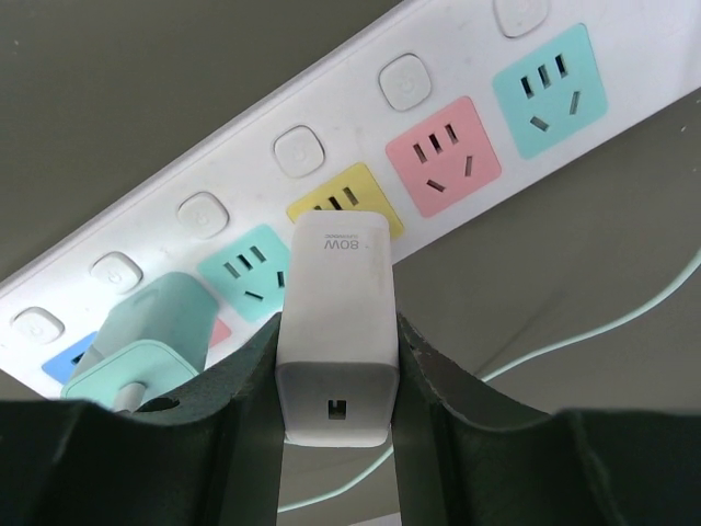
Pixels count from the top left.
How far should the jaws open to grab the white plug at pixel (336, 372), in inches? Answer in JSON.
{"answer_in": 1.2}
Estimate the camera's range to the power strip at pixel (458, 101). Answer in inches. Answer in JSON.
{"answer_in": 5.7}
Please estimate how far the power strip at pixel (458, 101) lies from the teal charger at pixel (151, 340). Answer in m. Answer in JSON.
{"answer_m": 0.126}
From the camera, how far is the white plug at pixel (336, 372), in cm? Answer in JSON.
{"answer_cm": 10.8}
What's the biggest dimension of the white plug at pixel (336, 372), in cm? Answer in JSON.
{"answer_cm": 7.3}
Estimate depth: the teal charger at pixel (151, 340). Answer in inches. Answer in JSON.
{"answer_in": 5.1}
